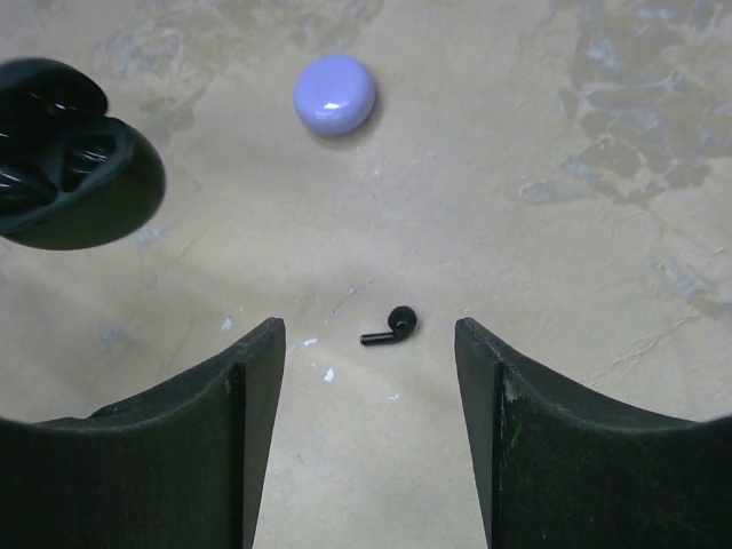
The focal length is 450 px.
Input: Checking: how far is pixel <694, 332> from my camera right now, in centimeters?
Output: 21.1 centimeters.
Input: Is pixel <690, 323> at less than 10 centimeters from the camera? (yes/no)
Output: No.
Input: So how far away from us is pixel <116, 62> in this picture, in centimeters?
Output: 33.4 centimeters.
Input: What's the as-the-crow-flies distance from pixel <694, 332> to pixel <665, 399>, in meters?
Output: 0.035 meters.
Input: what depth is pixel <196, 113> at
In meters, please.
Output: 0.306 meters.
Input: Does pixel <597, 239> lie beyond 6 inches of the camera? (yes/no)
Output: Yes.
